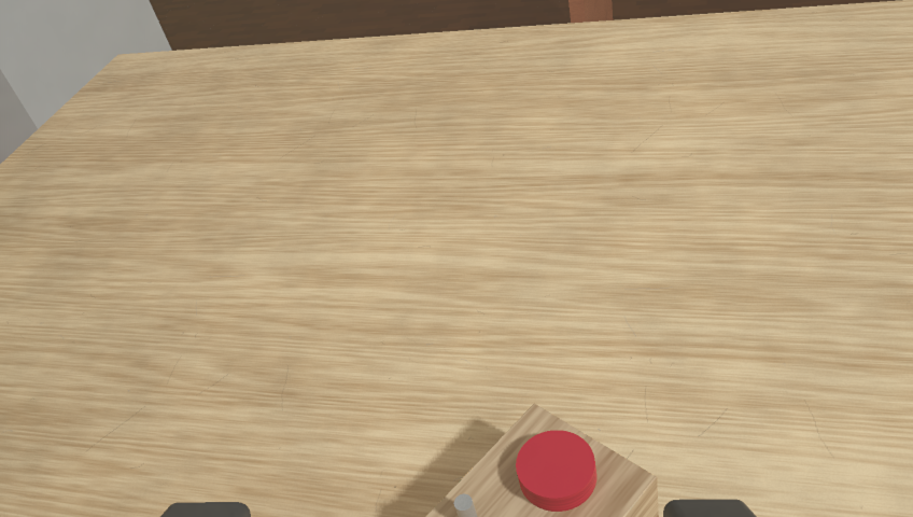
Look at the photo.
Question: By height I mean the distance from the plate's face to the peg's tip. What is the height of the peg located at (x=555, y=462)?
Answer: 0.4 inches

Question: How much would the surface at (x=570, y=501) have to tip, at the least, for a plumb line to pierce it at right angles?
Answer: 89 degrees

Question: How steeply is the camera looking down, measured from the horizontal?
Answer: 40 degrees

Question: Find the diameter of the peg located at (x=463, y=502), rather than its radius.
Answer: 0.3 inches

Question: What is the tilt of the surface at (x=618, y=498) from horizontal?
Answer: 0 degrees

